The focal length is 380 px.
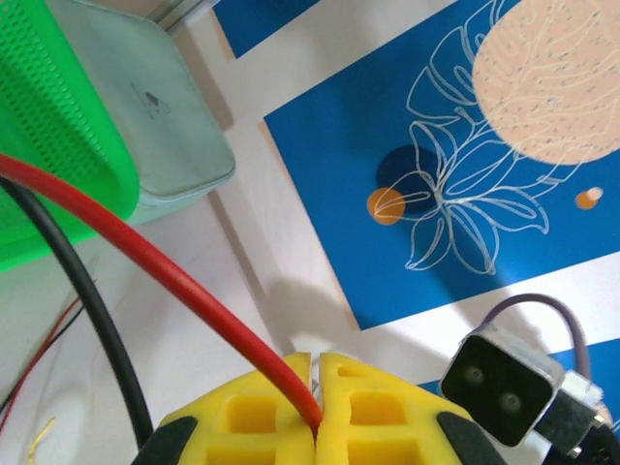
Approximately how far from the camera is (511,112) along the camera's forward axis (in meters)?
0.540

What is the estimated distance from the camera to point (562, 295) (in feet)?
1.855

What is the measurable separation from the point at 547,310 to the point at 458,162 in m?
0.264

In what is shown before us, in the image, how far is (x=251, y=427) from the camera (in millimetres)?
72

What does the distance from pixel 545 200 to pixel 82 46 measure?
2.046 feet

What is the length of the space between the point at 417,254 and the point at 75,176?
49.0 cm

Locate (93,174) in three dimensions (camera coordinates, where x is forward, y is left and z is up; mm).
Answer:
(395, 227, 60)

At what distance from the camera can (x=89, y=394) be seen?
1.214ft

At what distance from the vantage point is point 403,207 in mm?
619

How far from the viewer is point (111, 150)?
0.389m

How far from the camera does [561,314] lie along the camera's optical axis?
0.569 meters

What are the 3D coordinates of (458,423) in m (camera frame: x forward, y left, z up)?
(0.061, -0.024, -0.031)

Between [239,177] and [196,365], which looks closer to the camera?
[196,365]

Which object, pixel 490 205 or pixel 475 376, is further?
pixel 490 205

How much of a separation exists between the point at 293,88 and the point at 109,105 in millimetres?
314

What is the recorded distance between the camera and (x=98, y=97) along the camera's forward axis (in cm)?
38.9

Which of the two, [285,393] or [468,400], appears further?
[468,400]
